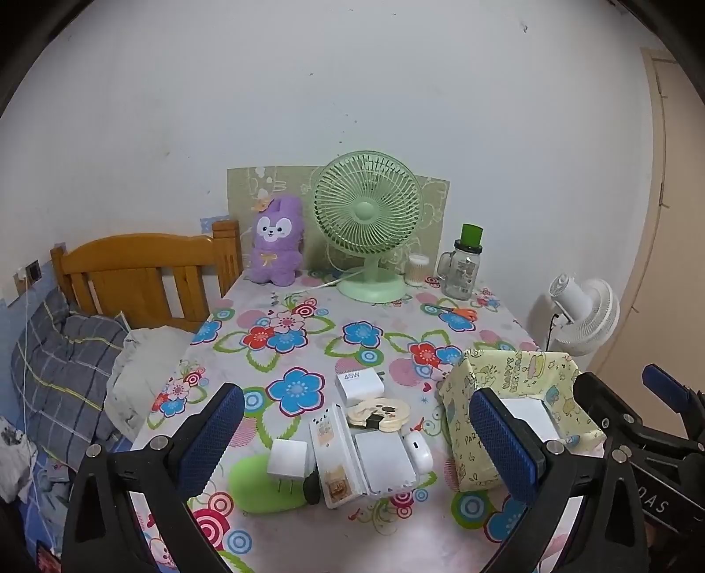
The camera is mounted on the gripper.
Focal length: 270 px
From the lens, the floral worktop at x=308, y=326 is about 51 centimeters away.
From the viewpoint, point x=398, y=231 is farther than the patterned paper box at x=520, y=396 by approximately 15 centimeters.
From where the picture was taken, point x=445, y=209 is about 69 centimeters away.
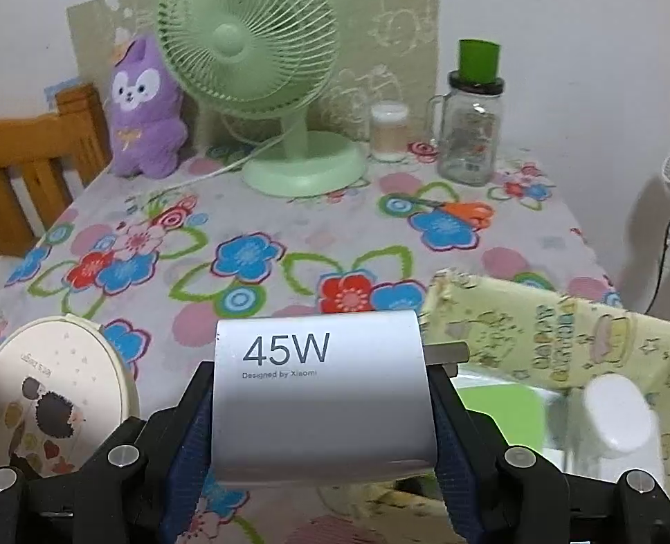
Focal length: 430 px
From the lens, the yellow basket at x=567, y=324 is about 25 centimeters away.
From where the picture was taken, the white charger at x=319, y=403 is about 10 centimeters away.
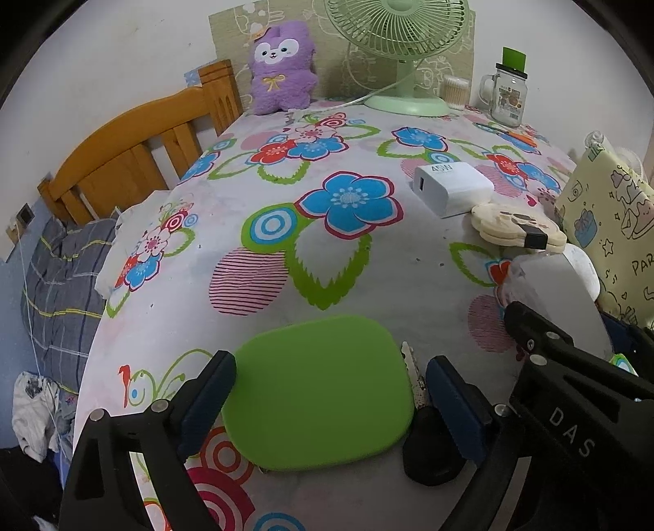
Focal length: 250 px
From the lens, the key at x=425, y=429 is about 9 centimeters away.
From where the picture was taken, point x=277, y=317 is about 14 centimeters away.
